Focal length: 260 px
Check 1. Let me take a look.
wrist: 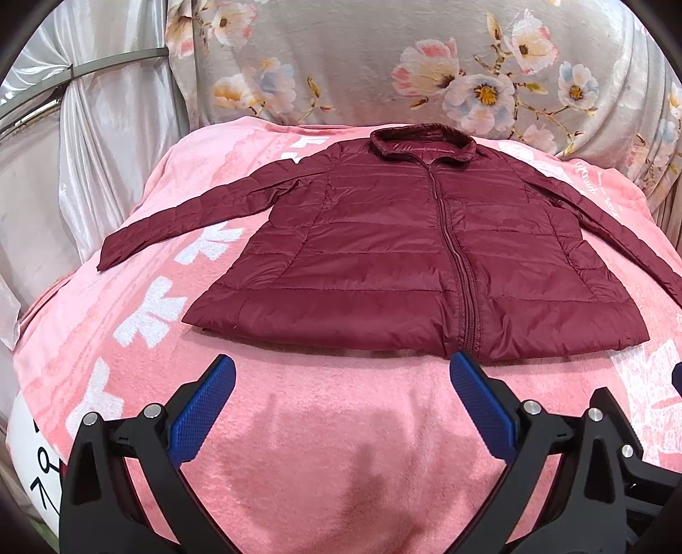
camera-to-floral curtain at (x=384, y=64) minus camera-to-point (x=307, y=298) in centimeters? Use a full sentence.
Behind point (x=307, y=298), at a greater camera distance, sits the floral curtain at (x=384, y=64), by 26.7 cm.

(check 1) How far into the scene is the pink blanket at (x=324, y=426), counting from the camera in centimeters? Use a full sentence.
The estimated depth of the pink blanket at (x=324, y=426) from the camera is 16.9 cm.

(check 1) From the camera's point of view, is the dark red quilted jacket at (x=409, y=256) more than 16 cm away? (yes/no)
yes

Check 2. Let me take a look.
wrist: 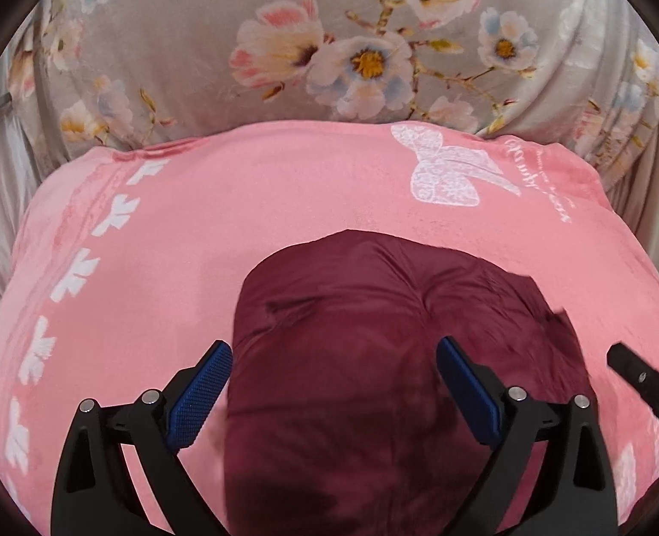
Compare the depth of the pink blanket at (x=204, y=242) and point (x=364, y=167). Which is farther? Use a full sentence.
Depth comparison of the pink blanket at (x=204, y=242) and point (x=364, y=167): the farther is point (x=364, y=167).

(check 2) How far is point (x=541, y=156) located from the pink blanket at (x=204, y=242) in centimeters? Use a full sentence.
The vector from point (x=541, y=156) to the pink blanket at (x=204, y=242) has a length of 70.6 cm.

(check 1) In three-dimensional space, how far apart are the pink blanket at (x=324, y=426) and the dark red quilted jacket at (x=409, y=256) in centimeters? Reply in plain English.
Straight-line distance, the pink blanket at (x=324, y=426) to the dark red quilted jacket at (x=409, y=256): 17.8 cm.

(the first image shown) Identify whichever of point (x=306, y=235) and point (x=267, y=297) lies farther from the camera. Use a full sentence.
Seen from the camera, of point (x=306, y=235) and point (x=267, y=297) the further one is point (x=306, y=235).

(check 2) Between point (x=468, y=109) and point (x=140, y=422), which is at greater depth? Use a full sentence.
Depth comparison of point (x=468, y=109) and point (x=140, y=422): the farther is point (x=468, y=109).

